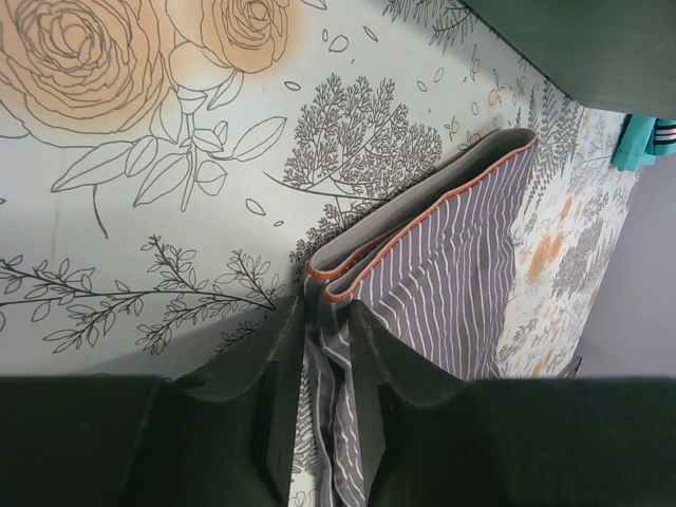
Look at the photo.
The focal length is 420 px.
Depth reading at the surface at column 207, row 318? Tell me briefly. Approximately 12.7 cm.
Which one is closer to the lens, the surface at column 248, row 317 or the surface at column 150, row 161, in this image? Answer in a sentence. That's the surface at column 150, row 161.
Need to know if the surface at column 60, row 79 is further from the camera than the surface at column 284, row 47. Nope
Report the depth value at the surface at column 329, row 394. Tell me briefly. Around 17.5 cm.
What depth does the camera see the surface at column 346, row 378 at? Answer in a sentence. It's about 16.9 cm away.
How long would a straight line from the surface at column 150, row 161 to the surface at column 248, row 317 be? Tell me briefly. Close to 6.1 cm.
Distance of the surface at column 207, row 318 relative to the surface at column 284, row 47? Tell me briefly. 8.2 cm or so.
